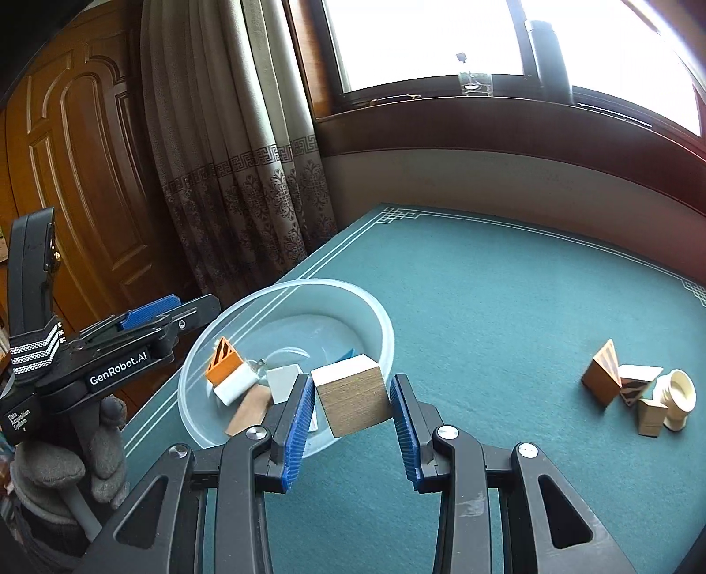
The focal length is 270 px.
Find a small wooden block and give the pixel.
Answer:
(652, 415)

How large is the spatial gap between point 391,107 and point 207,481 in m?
0.65

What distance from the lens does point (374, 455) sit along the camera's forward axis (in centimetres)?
18.5

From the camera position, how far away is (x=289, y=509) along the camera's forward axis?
0.16 m

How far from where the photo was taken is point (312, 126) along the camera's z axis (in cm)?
60.7

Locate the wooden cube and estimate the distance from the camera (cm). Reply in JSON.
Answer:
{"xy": [353, 400], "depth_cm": 11.0}

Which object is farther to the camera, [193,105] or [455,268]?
[193,105]

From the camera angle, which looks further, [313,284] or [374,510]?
[313,284]

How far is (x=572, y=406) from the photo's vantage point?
0.16m

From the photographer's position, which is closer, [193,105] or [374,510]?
[374,510]

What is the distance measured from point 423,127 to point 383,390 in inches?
21.80

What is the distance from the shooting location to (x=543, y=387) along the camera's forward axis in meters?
0.19

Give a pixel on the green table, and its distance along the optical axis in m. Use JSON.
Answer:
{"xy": [486, 309], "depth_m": 0.274}

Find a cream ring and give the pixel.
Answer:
[677, 398]

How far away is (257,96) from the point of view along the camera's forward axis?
492 millimetres

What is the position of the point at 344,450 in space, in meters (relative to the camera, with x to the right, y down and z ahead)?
(-0.008, 0.109, 0.194)

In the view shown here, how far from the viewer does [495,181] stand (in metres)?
0.44

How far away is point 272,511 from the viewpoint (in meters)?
0.16

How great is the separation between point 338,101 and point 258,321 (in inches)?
25.92

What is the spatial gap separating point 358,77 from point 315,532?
0.89 m

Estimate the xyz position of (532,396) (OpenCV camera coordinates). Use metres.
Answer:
(0.150, 0.072, 0.186)

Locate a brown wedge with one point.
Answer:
(601, 373)

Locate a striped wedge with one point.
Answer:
(636,382)
